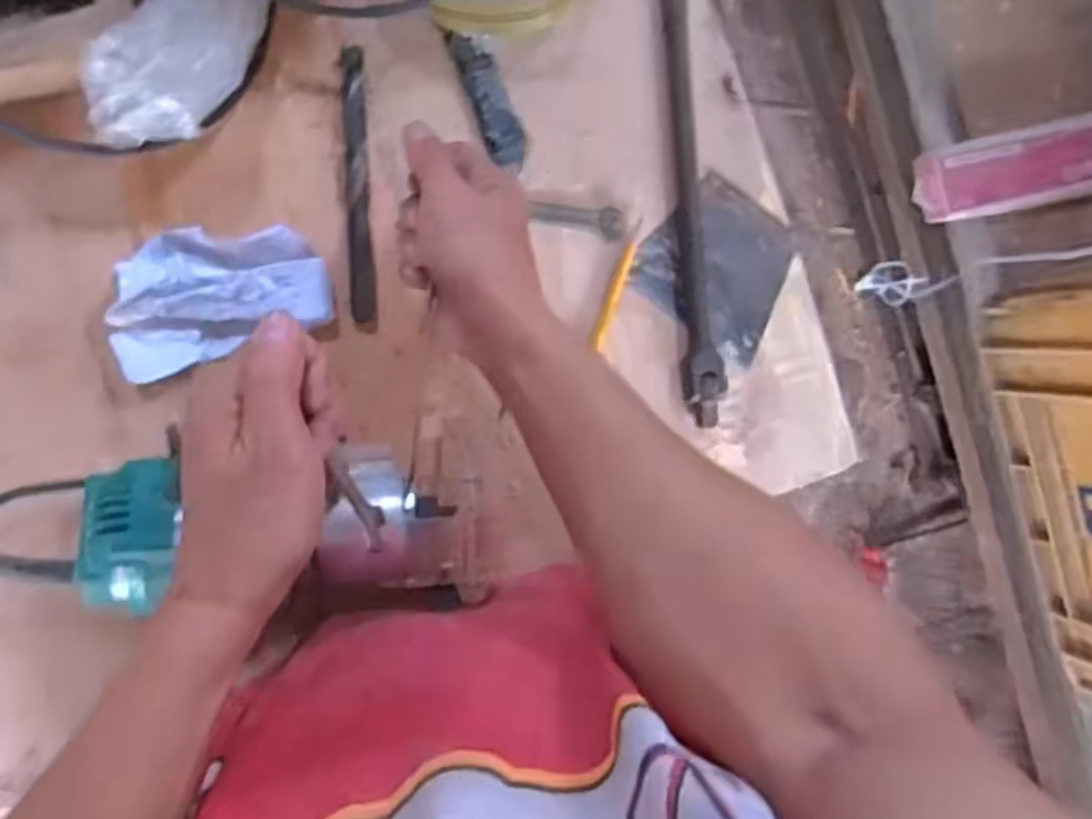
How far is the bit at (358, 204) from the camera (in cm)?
56.0
